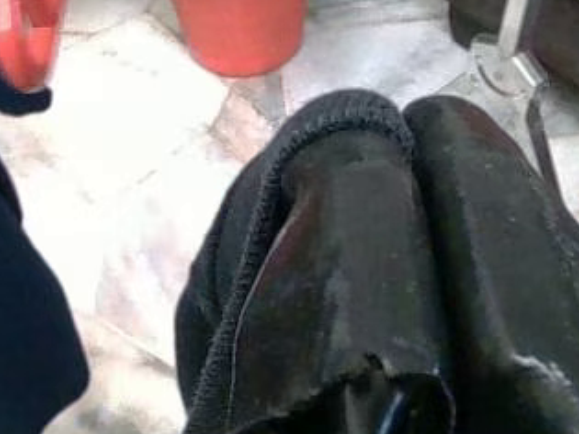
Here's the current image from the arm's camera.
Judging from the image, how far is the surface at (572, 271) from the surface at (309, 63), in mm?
1159
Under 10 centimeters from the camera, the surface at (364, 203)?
Yes
